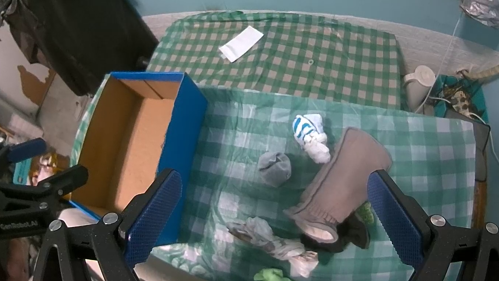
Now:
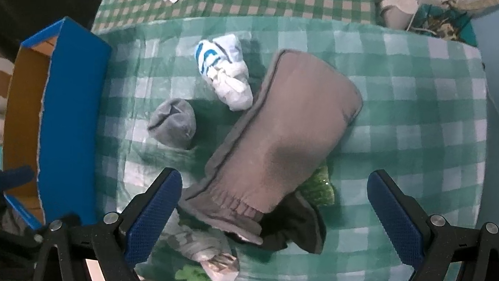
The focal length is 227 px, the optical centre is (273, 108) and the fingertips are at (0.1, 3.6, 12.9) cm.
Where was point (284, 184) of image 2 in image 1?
[352, 206]
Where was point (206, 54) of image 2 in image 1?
[303, 126]
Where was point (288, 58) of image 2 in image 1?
[351, 133]
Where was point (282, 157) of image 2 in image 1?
[351, 191]
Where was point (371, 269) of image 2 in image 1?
[394, 271]
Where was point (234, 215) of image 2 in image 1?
[325, 221]
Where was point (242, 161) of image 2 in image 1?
[328, 192]
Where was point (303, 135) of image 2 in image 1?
[361, 179]
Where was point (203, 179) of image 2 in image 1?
[302, 203]
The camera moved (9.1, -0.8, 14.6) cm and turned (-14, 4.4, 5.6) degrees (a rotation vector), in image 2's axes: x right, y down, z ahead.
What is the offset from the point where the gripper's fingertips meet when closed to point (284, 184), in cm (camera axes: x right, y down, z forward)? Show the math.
Same point in image 1: (352, 206)
Lens distortion: too large to triangulate
Depth ≈ 17.8 cm
Right of the camera ≈ 0.9 cm
Down from the camera ≈ 6.3 cm
Offset = (right, down, depth) - fingertips = (0.9, 6.3, 17.8) - (0.1, 3.6, 12.9) = (0.8, 2.7, 4.9) cm
Would the fingertips close on that exact spot? no
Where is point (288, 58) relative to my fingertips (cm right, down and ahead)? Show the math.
Same point in image 1: (351, 133)
Lens distortion: too large to triangulate
Depth ≈ 24.7 cm
Right of the camera = (x - centre x) * depth / focal length = (288 - 273) * 24.7 / 227 = 1.6 cm
Down from the camera = (y - centre y) * depth / focal length = (58 - 108) * 24.7 / 227 = -5.4 cm
Offset = (right, down, depth) - fingertips = (1.6, -5.4, 24.7) - (0.1, 3.6, 12.9) = (1.5, -9.0, 11.8) cm
Would the fingertips close on that exact spot? no
